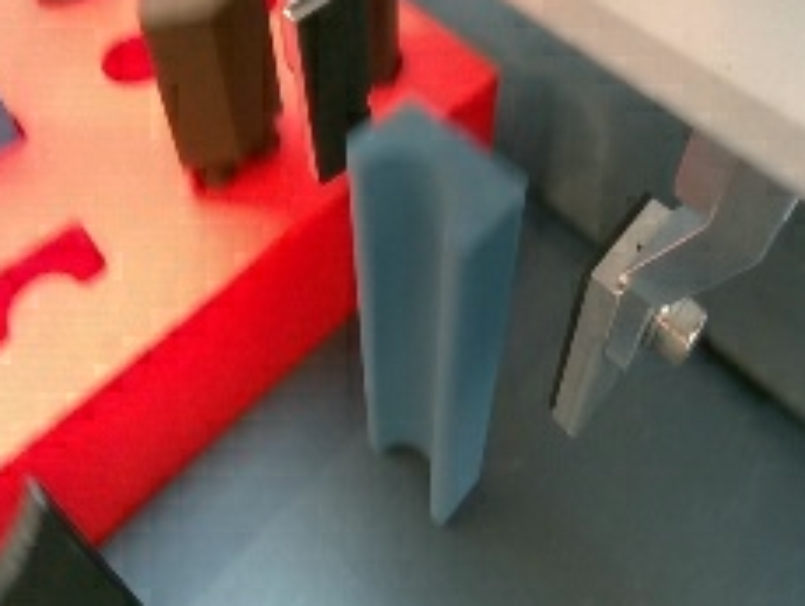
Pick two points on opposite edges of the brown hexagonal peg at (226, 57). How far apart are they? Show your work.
Physical size ≈ 3.7 cm
Opposite edges: (156, 69), (270, 50)
Size in the image = √((270 − 156)² + (69 − 50)²) = 116 px
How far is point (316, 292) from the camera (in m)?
0.212
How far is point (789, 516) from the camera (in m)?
0.196
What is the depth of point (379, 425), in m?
0.196
